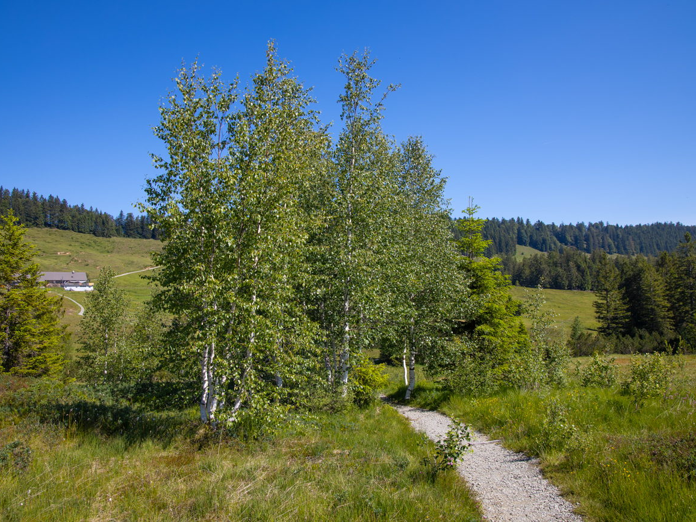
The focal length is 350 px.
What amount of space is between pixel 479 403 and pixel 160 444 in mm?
11148

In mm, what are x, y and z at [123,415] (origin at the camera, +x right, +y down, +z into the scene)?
(-6992, 4814, 10739)

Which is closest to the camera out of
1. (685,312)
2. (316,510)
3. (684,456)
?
(316,510)

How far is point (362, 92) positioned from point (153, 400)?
15373 mm

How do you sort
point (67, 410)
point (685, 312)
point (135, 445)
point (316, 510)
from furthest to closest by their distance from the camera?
point (685, 312) > point (67, 410) > point (135, 445) > point (316, 510)

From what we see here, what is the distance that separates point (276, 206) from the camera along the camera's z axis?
1002 centimetres

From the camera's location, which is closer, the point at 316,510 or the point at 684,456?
the point at 316,510

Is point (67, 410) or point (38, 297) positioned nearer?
point (67, 410)

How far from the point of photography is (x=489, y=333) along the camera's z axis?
2047cm

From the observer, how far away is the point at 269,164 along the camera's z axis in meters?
10.1

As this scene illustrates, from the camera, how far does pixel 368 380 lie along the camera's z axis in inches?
686

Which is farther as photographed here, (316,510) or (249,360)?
(249,360)

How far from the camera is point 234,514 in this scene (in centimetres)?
534

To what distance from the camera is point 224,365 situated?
28.1ft

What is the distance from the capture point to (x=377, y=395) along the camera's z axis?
17.0 m

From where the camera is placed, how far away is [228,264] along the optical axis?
31.7 ft

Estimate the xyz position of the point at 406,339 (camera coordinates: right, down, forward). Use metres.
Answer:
(3.13, 4.26, 18.76)

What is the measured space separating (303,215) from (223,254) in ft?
14.8

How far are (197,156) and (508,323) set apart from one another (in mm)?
20262

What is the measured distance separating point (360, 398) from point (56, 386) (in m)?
12.5

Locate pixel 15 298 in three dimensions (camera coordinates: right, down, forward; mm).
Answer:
(-26500, 2959, 27381)

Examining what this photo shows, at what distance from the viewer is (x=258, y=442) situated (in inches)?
364

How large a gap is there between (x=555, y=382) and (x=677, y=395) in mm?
4620
